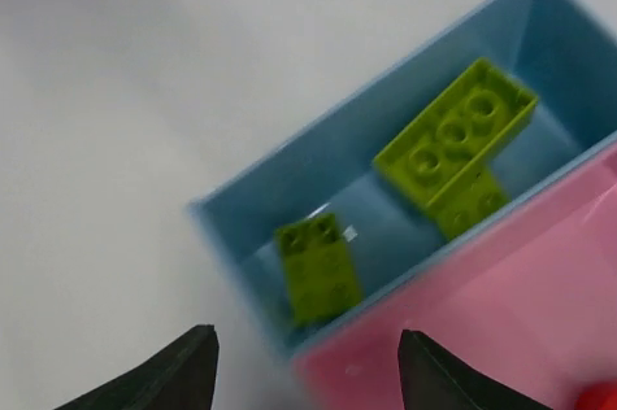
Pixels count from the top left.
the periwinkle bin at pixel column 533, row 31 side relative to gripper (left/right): right
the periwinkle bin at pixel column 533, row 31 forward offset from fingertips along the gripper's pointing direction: 145 mm
